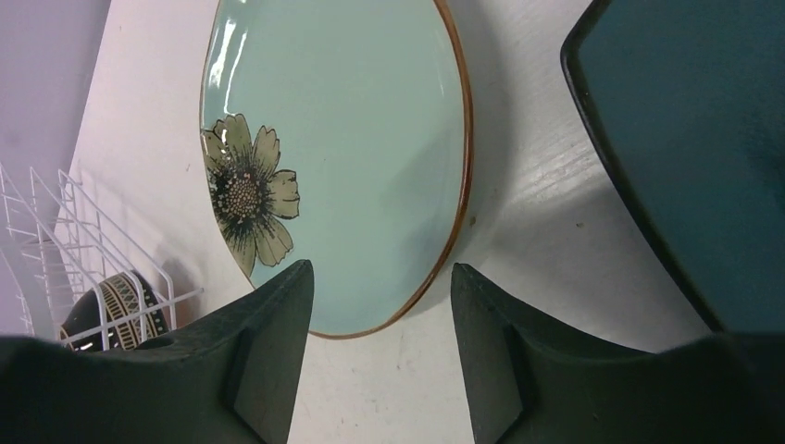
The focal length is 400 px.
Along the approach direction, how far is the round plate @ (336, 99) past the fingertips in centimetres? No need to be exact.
9 cm
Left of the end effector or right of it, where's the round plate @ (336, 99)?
Left
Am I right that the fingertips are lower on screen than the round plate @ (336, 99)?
Yes
